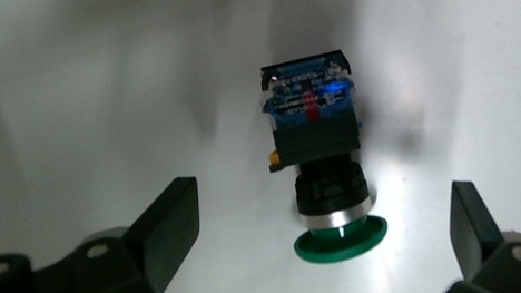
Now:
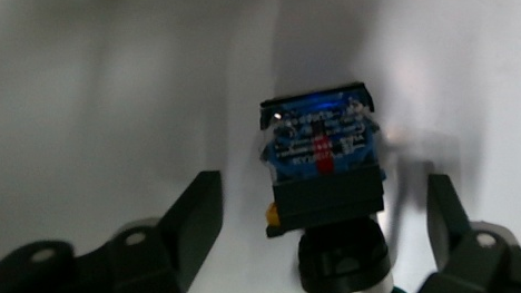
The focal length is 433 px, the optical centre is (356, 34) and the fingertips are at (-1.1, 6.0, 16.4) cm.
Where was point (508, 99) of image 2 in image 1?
[462, 63]
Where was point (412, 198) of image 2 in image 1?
[387, 146]
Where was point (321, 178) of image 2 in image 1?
[310, 125]
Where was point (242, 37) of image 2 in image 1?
[243, 20]
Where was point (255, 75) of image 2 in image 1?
[255, 51]
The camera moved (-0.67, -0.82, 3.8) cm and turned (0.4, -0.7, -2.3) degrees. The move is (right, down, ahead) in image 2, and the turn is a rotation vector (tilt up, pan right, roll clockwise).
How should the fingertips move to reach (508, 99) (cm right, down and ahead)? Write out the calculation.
In image 1: (462, 63)
Lens distortion: small
With the camera's turn undone = (462, 63) rotated by (-0.4, 0.7, 2.3) degrees = (466, 70)
Disparity in x = 466 - 508 = -42 px
Pixels from centre = 466 - 356 = 110 px
Depth = (focal length × move right - pixels from centre × move ahead) / disparity = (433 × (-0.67) - 110 × 3.8) / (-42) = (-290.11 - 418) / (-42) = -708.11 / (-42) = 16.9 cm
Right of the camera = (x - centre x) × depth / focal length = (508 - 356) × 16.9 / 433 = 5.9 cm
Down from the camera = (y - centre y) × depth / focal length = (99 - 34) × 16.9 / 433 = 2.5 cm
Offset = (right, down, depth) - fingertips = (5.9, 2.5, 16.9) - (-1.1, 6.0, 16.4) = (7.0, -3.5, 0.5) cm
Is that point where the fingertips would close? no
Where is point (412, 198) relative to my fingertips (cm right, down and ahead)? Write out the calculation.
In image 1: (387, 146)
Lens distortion: small
With the camera's turn undone = (387, 146) rotated by (-0.4, 0.7, 2.3) degrees = (388, 151)
Disparity in y = 151 - 198 = -47 px
Pixels from centre = 151 - 34 = 117 px
Depth = (focal length × move down - pixels from centre × move ahead) / disparity = (433 × (-0.82) - 117 × 3.8) / (-47) = (-355.06 - 444.6) / (-47) = -799.66 / (-47) = 17.0 cm
Right of the camera = (x - centre x) × depth / focal length = (412 - 356) × 17.0 / 433 = 2.2 cm
Down from the camera = (y - centre y) × depth / focal length = (198 - 34) × 17.0 / 433 = 6.4 cm
Offset = (right, down, depth) - fingertips = (2.2, 6.4, 17.0) - (-1.1, 6.0, 16.4) = (3.3, 0.4, 0.6) cm
Is that point where the fingertips would close? maybe
